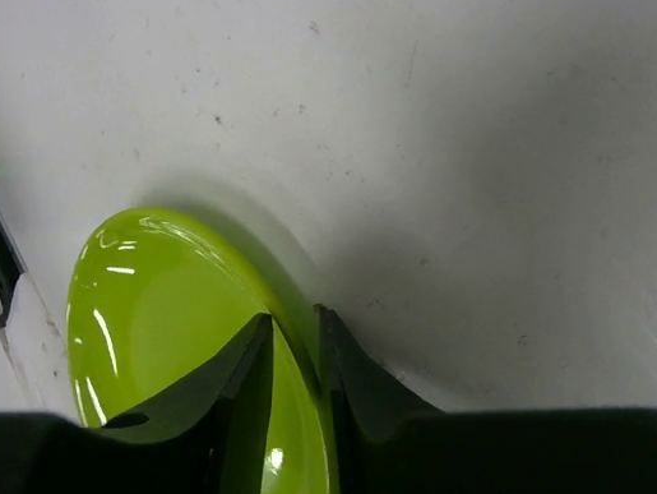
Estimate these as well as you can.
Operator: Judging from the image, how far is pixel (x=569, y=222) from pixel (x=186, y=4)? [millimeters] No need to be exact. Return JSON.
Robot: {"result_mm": 128}
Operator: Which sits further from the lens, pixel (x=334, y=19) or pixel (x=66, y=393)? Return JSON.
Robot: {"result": "pixel (x=66, y=393)"}
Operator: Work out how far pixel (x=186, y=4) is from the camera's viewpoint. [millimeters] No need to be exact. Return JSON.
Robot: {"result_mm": 156}
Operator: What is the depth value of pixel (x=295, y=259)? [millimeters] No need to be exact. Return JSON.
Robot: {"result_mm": 151}
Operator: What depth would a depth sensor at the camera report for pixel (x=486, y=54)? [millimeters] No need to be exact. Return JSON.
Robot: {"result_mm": 103}
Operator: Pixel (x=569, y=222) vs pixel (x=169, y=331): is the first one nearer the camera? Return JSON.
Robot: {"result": true}
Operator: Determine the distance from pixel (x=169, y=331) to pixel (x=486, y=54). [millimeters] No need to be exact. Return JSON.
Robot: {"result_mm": 155}
